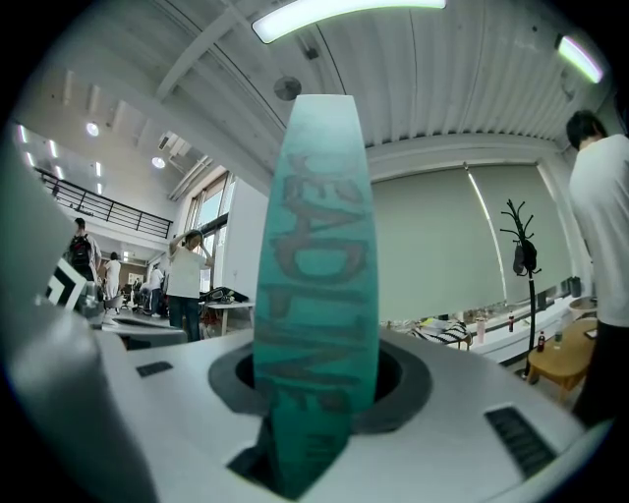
Q: Does the spot at column 274, row 156 or the spot at column 194, row 158 sit farther from the camera? Tell me briefly.
A: The spot at column 194, row 158, I'd say.
Q: The spot at column 186, row 195 and the spot at column 257, row 189: which of them is farther from the lens? Answer in a sentence.
A: That's the spot at column 186, row 195.
Q: Tell me the distance between the camera and the spot at column 266, row 174. Tell me briefly.
A: About 2.09 m from the camera.
Q: What's the spatial distance between the spot at column 266, row 174 and the spot at column 416, row 250? Answer in a sentence.
A: It's about 2.33 m.
Q: Say the depth of the spot at column 198, row 182. Tell me briefly.
A: About 4.44 m.
Q: Give me the depth of the spot at column 416, row 250. Answer in a sentence.
A: The spot at column 416, row 250 sits about 1.55 m away.
